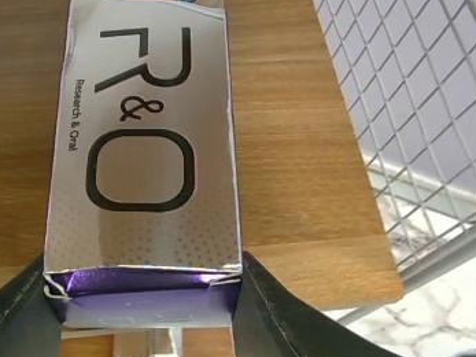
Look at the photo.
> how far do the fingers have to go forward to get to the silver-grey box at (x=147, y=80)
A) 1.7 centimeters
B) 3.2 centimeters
B
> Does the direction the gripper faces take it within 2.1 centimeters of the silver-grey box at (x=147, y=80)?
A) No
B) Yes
A
